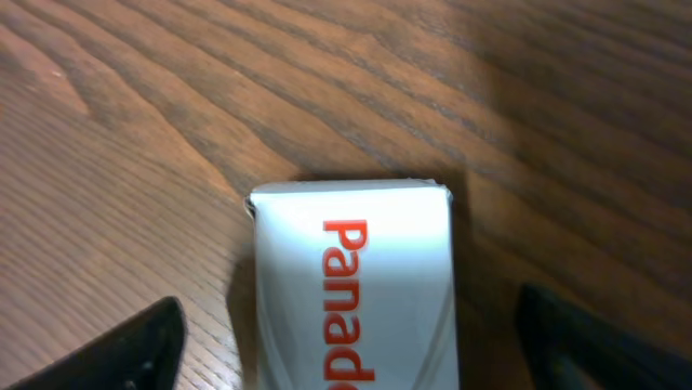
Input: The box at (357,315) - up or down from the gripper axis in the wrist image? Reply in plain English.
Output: Direction: up.
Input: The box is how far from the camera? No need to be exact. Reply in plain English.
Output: 8 cm from the camera.
